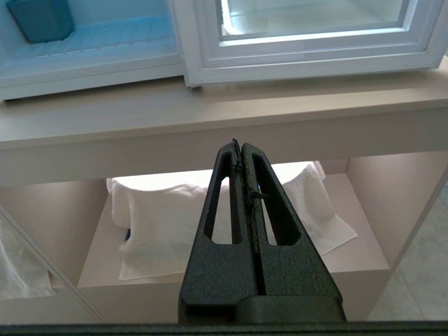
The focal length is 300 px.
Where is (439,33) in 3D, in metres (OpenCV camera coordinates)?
(0.297, -0.186, 0.424)

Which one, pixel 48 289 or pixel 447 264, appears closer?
pixel 48 289

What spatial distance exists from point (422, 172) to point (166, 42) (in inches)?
21.86

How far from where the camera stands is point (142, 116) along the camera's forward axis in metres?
0.46

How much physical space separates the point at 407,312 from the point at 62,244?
1160 mm

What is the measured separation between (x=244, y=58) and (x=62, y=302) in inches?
33.49

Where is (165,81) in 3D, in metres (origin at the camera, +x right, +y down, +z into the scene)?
(-0.105, -0.154, 0.534)

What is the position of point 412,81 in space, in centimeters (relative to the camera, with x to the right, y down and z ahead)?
(28.7, -13.1, 46.8)

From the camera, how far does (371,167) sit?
2.756 ft

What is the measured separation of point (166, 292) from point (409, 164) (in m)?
0.69

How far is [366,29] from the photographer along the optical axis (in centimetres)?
45.8

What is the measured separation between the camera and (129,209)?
749mm

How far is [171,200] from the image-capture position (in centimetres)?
71.6

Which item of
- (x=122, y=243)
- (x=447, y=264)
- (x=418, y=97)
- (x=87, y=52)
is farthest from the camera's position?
(x=447, y=264)

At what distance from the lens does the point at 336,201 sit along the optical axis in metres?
0.94

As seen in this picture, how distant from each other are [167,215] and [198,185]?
11.6 cm

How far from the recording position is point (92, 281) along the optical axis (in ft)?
2.67

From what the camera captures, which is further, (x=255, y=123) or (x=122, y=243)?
(x=122, y=243)

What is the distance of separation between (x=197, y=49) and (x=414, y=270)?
1.22m

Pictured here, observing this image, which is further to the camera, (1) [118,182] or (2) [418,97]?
(1) [118,182]

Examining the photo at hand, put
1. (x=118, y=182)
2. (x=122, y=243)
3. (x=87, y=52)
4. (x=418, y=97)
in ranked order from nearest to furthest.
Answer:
(x=418, y=97)
(x=87, y=52)
(x=118, y=182)
(x=122, y=243)

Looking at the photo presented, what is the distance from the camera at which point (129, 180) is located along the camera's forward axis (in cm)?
72.0

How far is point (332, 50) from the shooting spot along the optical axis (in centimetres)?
44.2
